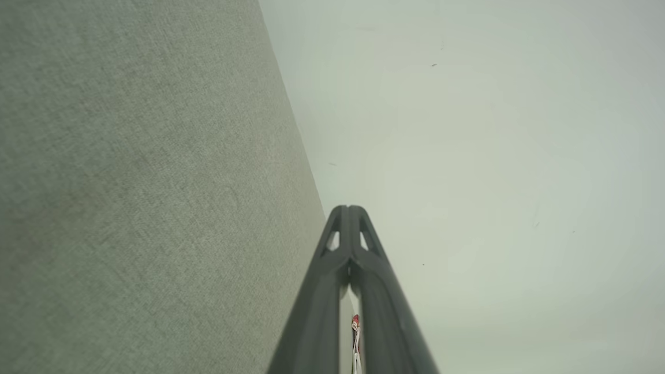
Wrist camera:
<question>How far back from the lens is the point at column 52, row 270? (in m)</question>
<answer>Roughly 0.11 m from the viewpoint.</answer>
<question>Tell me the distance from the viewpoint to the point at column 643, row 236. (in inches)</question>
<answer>Roughly 27 in from the viewpoint.</answer>
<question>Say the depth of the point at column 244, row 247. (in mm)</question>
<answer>Around 235 mm.</answer>
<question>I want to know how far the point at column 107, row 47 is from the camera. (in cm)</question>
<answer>I'd estimate 14 cm.</answer>
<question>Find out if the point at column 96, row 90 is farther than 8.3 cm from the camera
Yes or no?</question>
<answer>Yes.</answer>
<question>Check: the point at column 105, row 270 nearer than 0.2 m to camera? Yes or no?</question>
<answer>Yes.</answer>
